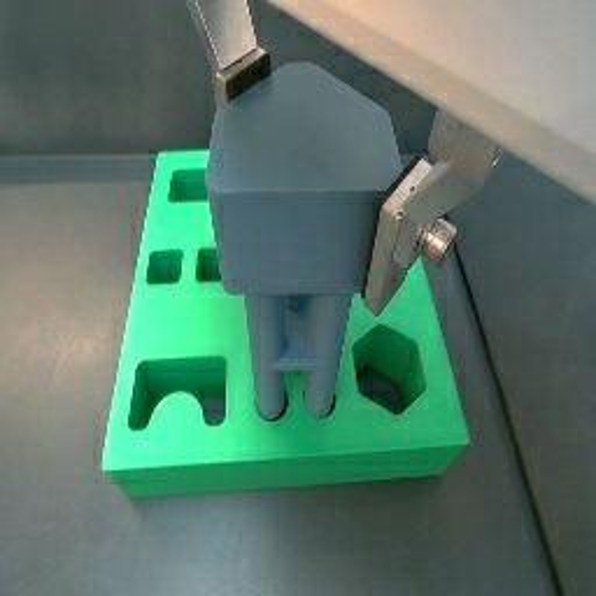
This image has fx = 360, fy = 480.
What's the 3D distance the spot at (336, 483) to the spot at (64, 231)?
about 322 millimetres
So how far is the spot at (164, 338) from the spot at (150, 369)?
about 18 millimetres
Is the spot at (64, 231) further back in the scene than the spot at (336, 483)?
yes
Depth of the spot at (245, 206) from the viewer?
about 127 millimetres
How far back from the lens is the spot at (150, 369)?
about 253 millimetres
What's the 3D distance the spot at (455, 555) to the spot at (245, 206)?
about 229 millimetres
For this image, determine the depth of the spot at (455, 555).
about 241 millimetres
